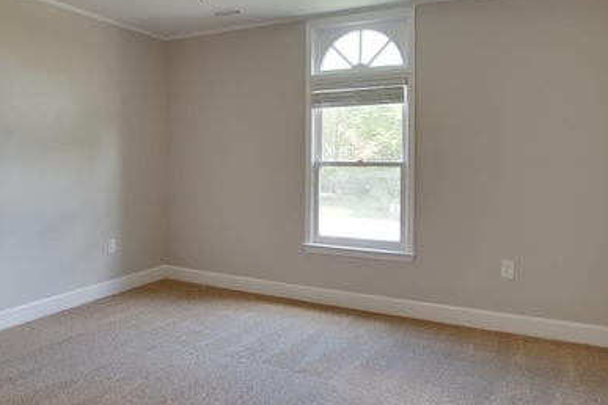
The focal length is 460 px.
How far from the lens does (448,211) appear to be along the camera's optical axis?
11.9 ft

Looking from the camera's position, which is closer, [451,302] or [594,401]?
[594,401]

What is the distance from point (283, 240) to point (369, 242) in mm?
820

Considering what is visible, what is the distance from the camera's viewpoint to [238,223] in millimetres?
4514

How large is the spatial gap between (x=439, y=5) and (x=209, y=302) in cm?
314

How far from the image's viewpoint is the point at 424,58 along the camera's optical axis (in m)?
3.59

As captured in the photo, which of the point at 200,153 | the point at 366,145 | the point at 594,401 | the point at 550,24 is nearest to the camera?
the point at 594,401

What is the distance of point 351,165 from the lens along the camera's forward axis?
4.00m

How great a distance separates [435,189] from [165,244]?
2860 mm

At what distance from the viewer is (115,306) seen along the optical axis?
4.01 meters

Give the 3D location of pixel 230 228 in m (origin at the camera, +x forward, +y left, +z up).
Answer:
(4.56, 0.73, -0.24)

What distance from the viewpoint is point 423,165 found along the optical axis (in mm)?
3673

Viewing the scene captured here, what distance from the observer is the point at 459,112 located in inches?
138

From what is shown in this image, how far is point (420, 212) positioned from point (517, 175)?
2.51 ft

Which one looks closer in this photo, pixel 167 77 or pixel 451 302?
pixel 451 302

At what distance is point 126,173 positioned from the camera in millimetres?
4428

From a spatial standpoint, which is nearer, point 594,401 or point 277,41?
point 594,401

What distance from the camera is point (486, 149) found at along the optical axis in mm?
3452

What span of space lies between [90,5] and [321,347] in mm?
3264

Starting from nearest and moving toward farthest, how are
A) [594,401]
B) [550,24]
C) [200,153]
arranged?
[594,401] → [550,24] → [200,153]

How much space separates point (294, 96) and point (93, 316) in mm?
2487

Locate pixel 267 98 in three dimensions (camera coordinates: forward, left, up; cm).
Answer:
(425, 34, 99)

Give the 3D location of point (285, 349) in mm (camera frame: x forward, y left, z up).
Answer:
(3200, 128, -974)
